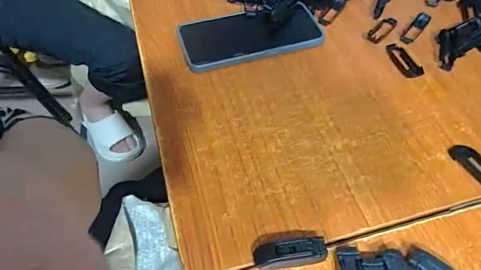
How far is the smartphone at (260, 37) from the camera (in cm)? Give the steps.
Opposite edges: (182, 52), (318, 22)
Actual size across the view ≈ 16.4 cm
Size in the image = sqrt((318 - 182)^2 + (52 - 22)^2) = 139 px
Focal length ≈ 380 px
Depth = focal length * actual size / size in the image = 380 * 16.4 / 139 = 44.8 cm
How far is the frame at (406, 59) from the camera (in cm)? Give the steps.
Opposite edges: (387, 45), (418, 77)
Actual size across the view ≈ 5.1 cm
Size in the image = sqrt((418 - 387)^2 + (77 - 45)^2) = 45 px
Depth = focal length * actual size / size in the image = 380 * 5.1 / 45 = 43.1 cm
